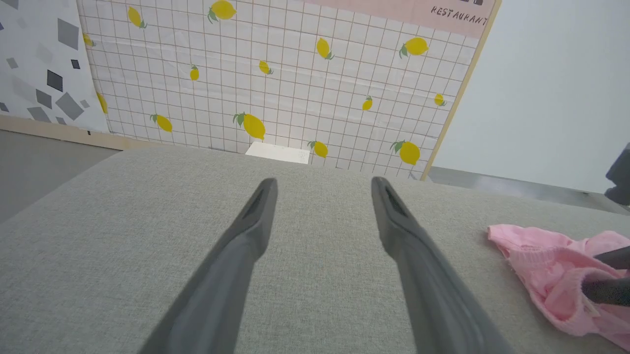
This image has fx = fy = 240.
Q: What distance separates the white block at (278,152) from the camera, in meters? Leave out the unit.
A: 0.892
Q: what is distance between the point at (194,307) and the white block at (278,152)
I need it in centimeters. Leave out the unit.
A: 84.5
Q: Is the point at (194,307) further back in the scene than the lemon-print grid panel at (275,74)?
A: no
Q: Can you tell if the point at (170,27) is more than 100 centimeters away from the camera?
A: no
